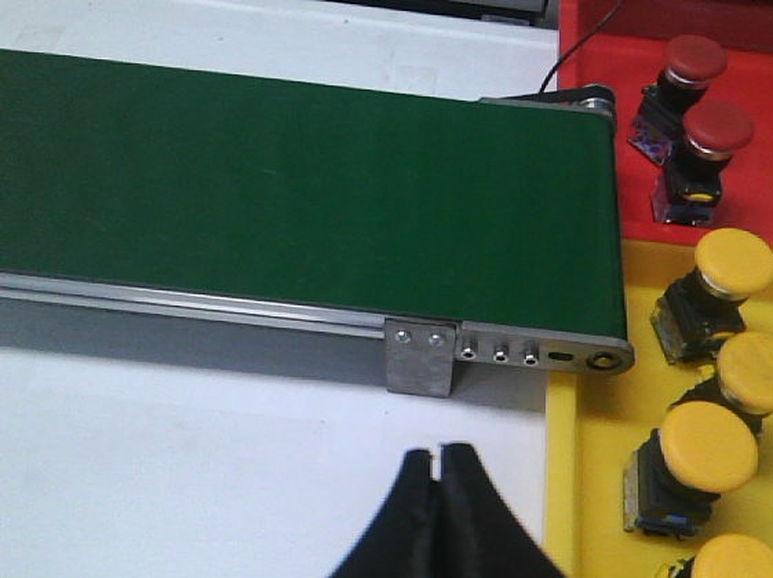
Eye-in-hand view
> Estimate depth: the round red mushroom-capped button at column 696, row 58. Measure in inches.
About 16.1 in.
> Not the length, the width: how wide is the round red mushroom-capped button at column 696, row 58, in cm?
That'd be about 3.5 cm.
